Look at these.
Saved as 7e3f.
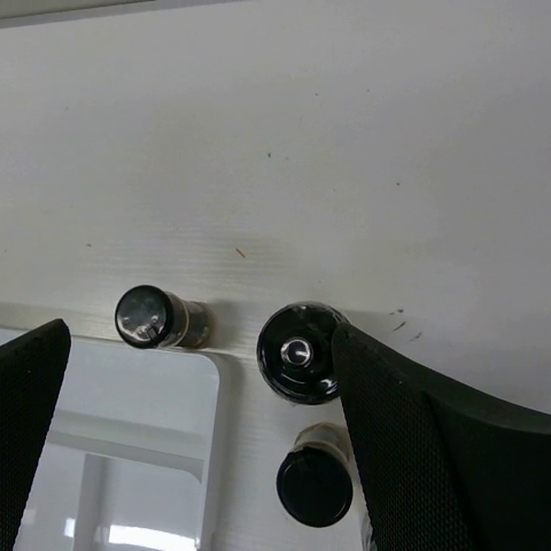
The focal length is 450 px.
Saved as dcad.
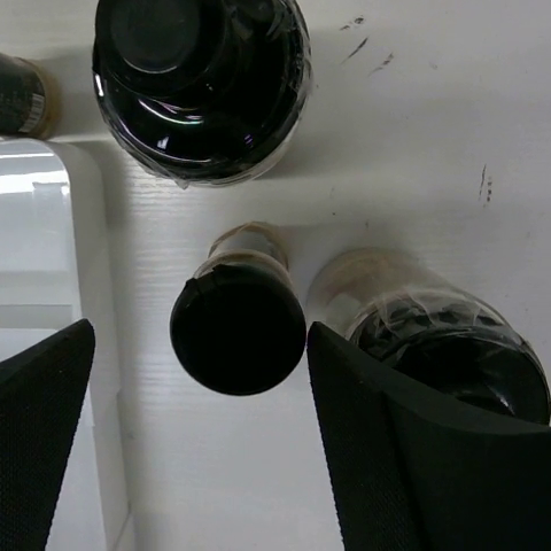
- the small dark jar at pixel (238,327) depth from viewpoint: 5.0 in
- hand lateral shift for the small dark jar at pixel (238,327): 0.5 in right
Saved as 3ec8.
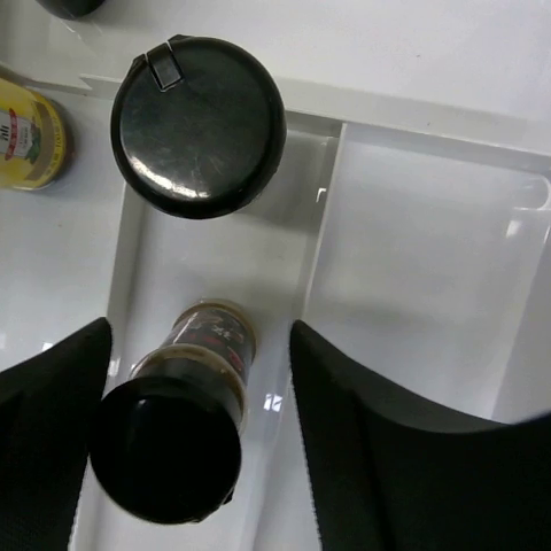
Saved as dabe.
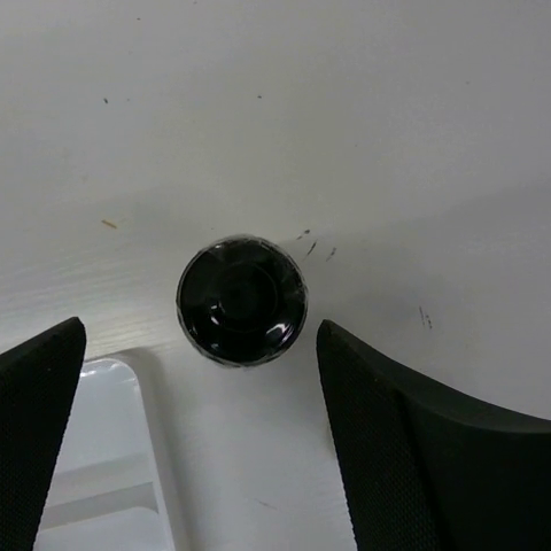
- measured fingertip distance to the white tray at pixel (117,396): 6.7 in
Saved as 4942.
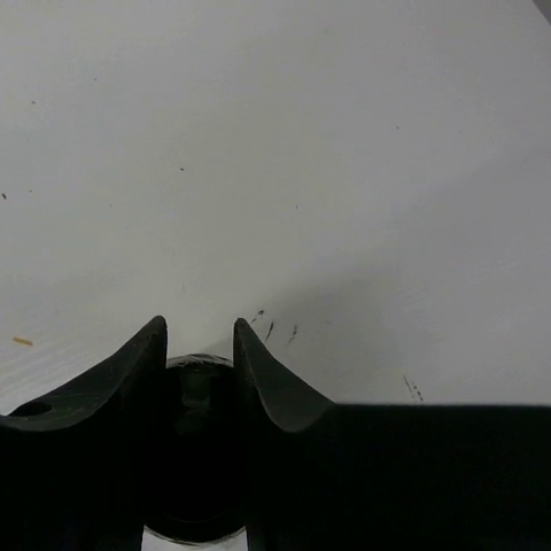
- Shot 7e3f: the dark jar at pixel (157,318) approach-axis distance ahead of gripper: 3.2 in
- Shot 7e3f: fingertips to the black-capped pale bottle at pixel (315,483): 5.8 in
